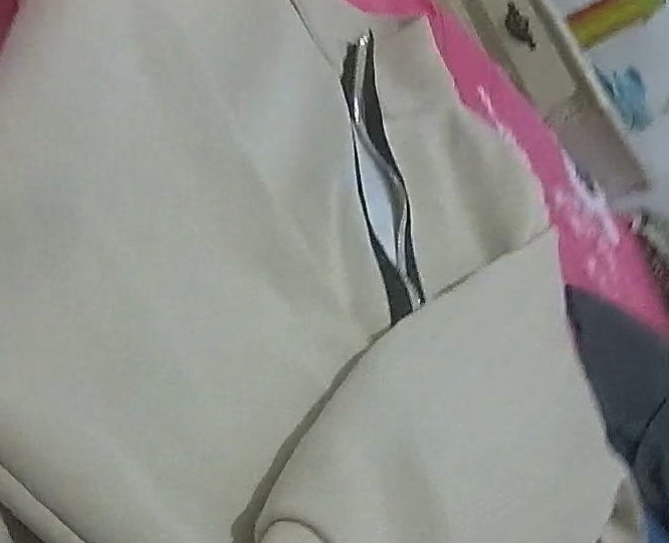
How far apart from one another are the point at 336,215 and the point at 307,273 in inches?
2.11

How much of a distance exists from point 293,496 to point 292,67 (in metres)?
0.24

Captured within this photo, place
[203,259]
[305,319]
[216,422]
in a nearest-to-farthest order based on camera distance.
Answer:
[216,422], [203,259], [305,319]

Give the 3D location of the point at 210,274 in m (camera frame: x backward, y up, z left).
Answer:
(-0.248, -0.001, 0.041)

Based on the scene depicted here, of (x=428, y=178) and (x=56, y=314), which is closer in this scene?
(x=56, y=314)

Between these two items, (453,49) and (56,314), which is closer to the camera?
(56,314)

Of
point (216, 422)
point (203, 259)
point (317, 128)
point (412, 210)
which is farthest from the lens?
point (412, 210)

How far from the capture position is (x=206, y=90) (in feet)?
0.98

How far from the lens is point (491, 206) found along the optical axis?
521 millimetres

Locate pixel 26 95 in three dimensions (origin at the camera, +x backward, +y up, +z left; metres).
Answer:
(-0.200, 0.054, 0.086)

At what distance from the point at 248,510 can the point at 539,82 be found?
4.851ft

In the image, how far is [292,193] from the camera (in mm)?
327

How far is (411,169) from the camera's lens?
1.533 ft

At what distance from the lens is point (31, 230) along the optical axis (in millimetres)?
184

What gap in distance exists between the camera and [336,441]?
23.2 centimetres

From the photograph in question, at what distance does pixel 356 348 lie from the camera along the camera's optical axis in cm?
30.7

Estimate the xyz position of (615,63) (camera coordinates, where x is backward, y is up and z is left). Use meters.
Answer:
(-1.730, 0.538, -0.690)

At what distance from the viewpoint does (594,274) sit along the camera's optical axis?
83.0 centimetres

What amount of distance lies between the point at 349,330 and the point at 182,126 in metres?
0.11

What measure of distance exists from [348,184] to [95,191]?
0.18 metres

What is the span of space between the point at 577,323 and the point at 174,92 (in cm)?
48.8

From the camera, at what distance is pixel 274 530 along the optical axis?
187 millimetres

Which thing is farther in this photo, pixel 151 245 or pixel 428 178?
pixel 428 178
